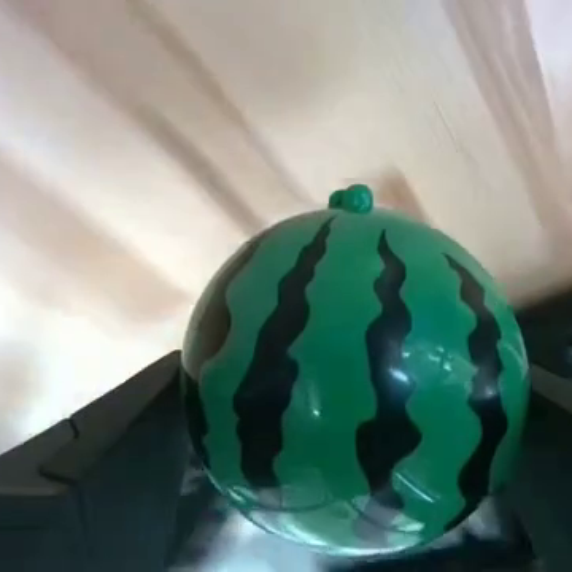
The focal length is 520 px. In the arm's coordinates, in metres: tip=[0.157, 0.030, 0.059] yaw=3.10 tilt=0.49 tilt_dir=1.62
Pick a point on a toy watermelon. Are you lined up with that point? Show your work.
Toy watermelon: at (350, 374)
Going straight down, the gripper lands at: (324, 176)
Error right in the picture: about -0.005 m (measured in the arm's xy plane; from this camera angle, the point appears right of the landing spot)
Error up in the picture: about 0.034 m (measured in the arm's xy plane; from this camera angle, the point appears below the landing spot)
Picture right, in the arm's axes = (cos(yaw), sin(yaw)) = (cos(3.10), sin(3.10)) = (-0.999, 0.042)
Picture up, in the arm's axes = (-sin(yaw), cos(yaw)) = (-0.042, -0.999)
Move = error right * picture right + error up * picture up = -0.005 * (-0.999, 0.042) + 0.034 * (-0.042, -0.999) = (0.004, -0.034) m
New position = tip + move = (0.157, 0.030) + (0.004, -0.034) = (0.161, -0.004) m
Distance to move = sqrt(0.004^2 + (-0.034)^2) = 0.034 m
Lined up (within 0.02 m)? 0.034 >= 0.02, so no
